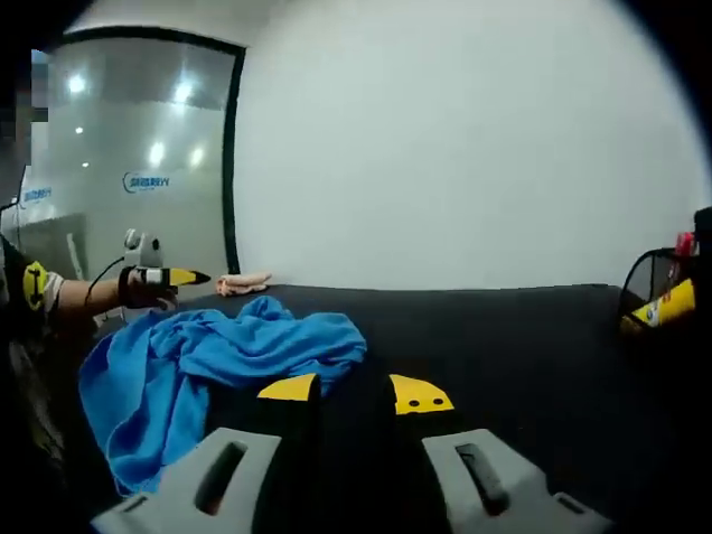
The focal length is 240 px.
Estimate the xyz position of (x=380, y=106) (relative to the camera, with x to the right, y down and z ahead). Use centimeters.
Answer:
(6.7, -44.2, 54.4)

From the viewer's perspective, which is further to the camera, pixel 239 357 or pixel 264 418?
pixel 239 357

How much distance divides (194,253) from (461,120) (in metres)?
1.150

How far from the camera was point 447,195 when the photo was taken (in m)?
0.494

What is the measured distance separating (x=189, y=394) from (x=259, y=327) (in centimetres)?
10.8

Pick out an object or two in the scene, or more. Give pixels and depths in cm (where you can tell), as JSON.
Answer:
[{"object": "cloth", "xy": [212, 357], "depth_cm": 18.7}, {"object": "glass wall", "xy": [133, 178]}]

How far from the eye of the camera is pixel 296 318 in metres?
0.418

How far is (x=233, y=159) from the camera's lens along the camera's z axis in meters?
1.013

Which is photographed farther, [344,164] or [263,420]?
[344,164]

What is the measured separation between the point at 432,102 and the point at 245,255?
0.967 meters

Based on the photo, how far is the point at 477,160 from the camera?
1.431ft

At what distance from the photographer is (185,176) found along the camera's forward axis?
0.848 metres

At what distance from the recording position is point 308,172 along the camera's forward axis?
2.387ft

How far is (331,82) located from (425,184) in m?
0.504

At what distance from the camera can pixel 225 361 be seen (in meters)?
0.187

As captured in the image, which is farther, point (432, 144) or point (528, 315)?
point (432, 144)

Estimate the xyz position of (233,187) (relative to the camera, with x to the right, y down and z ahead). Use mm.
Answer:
(-614, -399, 1027)

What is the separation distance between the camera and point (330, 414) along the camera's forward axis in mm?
152
